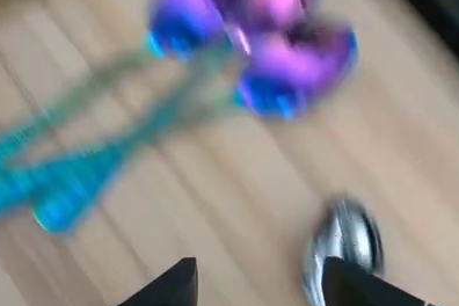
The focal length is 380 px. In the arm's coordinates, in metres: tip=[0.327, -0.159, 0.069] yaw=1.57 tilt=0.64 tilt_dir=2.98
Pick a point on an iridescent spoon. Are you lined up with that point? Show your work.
Iridescent spoon: pixel (64, 181)
Spot straight below the gripper: (233, 285)
Gap right in the picture: about -0.083 m
Gap up in the picture: about 0.047 m
Picture right, in the arm's axes = (cos(yaw), sin(yaw)) = (cos(1.57), sin(1.57)) = (0.001, 1.000)
Picture up, in the arm's axes = (-sin(yaw), cos(yaw)) = (-1.000, 0.001)
Move = gap right * picture right + gap up * picture up = -0.083 * (0.001, 1.000) + 0.047 * (-1.000, 0.001) = (-0.047, -0.083) m
New position = tip + move = (0.327, -0.159) + (-0.047, -0.083) = (0.280, -0.242) m
Length of the move = sqrt((-0.047)^2 + (-0.083)^2) = 0.095 m
Lined up (within 0.02 m)? 0.095 >= 0.02, so no
